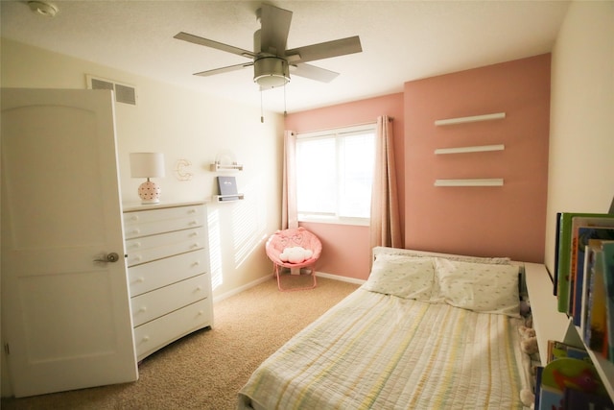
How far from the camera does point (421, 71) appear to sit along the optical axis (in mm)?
2734

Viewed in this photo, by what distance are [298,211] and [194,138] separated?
1.86 meters

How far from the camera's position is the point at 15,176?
1784 mm

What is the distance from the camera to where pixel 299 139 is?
13.9ft

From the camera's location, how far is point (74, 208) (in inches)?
74.8

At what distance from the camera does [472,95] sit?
2.71 m

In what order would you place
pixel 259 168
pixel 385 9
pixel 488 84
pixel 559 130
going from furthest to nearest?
pixel 259 168, pixel 488 84, pixel 559 130, pixel 385 9

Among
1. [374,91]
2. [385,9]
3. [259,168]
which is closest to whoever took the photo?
[385,9]

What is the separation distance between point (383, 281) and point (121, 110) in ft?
9.37

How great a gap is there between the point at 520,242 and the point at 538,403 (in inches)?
87.9

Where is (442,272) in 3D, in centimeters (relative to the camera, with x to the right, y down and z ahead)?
(119, 59, 246)

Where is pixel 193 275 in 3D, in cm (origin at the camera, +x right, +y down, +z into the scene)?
(-108, 66, 266)

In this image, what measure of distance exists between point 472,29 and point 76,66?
3.06 metres

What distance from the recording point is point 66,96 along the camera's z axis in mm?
1837

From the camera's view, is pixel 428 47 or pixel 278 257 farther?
pixel 278 257

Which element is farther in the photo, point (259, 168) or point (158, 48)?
point (259, 168)

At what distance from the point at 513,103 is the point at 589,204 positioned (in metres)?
1.56

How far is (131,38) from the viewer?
200 cm

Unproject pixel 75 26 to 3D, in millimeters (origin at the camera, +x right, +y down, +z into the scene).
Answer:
(-1512, -1164, 1830)

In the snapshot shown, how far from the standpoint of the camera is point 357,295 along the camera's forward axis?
96.6 inches

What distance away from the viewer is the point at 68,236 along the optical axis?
1.91 meters

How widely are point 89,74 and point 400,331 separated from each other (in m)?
3.15

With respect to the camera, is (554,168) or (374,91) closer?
(554,168)
